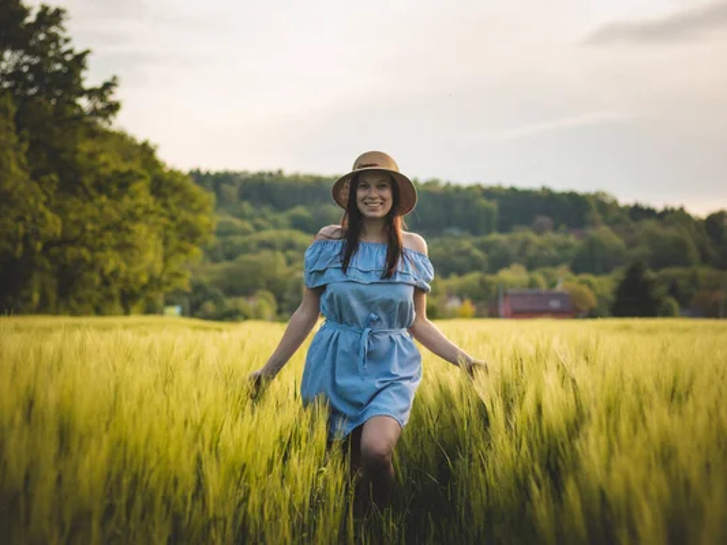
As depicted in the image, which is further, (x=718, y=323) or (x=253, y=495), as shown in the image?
(x=718, y=323)

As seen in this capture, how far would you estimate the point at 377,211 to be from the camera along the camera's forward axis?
3559 mm

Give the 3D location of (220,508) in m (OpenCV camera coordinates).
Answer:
(-0.46, 0.76, 2.02)

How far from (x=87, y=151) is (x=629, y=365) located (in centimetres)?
2768

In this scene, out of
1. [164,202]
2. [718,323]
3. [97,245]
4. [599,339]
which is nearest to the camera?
[599,339]

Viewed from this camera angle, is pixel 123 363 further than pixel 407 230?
No

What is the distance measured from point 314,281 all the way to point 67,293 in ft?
88.5

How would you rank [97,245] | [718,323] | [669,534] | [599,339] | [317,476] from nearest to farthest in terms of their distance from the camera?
[669,534]
[317,476]
[599,339]
[718,323]
[97,245]

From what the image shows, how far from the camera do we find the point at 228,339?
5.73m

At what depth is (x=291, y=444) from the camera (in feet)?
9.17

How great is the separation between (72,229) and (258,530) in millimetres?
25722

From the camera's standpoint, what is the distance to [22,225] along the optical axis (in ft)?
72.9

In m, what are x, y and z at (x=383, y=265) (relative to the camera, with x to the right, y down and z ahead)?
(0.11, -0.04, 3.45)

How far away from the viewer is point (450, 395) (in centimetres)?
350

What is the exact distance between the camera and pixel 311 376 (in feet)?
11.0

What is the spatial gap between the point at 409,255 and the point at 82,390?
1973 millimetres

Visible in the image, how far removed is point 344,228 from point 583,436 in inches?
76.7

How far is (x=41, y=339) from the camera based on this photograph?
11.0 feet

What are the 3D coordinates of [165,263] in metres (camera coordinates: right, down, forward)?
(-11.07, -0.50, 35.27)

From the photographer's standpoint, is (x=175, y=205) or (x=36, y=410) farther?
(x=175, y=205)

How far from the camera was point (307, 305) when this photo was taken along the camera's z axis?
3572 millimetres

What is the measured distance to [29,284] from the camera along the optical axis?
83.0ft

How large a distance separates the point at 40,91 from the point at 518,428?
28.8 m
